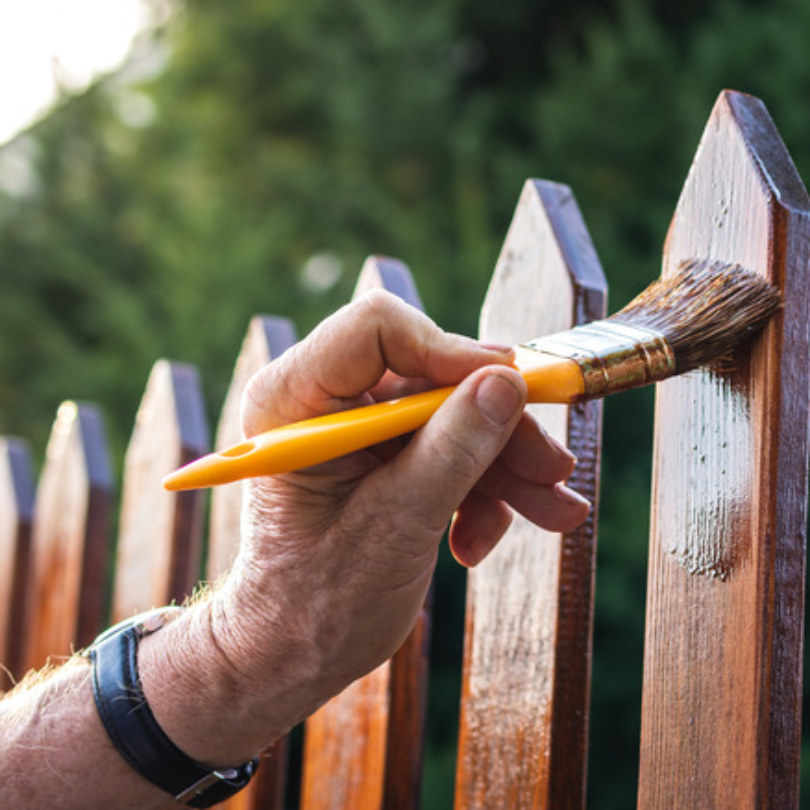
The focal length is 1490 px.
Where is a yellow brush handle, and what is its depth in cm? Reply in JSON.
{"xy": [357, 428], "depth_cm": 45.9}
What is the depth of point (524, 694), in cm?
59.7
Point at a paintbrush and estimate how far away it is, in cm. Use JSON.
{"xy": [548, 370], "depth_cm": 47.0}
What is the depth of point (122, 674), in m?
0.545
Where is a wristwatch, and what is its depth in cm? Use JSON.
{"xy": [143, 722], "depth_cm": 53.5}
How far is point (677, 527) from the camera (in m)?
0.544
